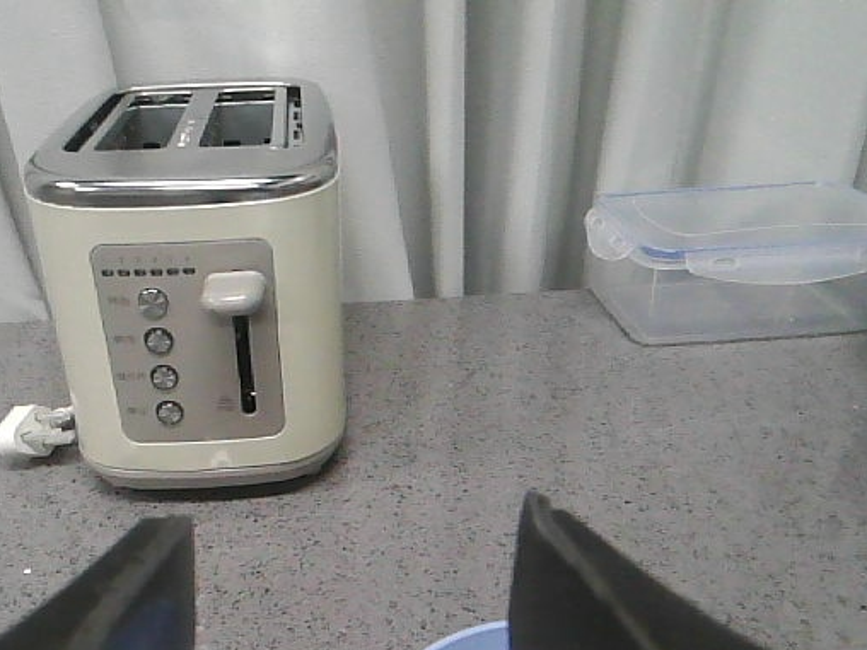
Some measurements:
Question: If the picture were rotated 270 degrees clockwise, would the cream toaster appear below or above the white plug?
Answer: above

Question: Dragging a cursor across the photo from the right edge to the left edge, which would it pass first, the cream toaster or the white plug?
Answer: the cream toaster

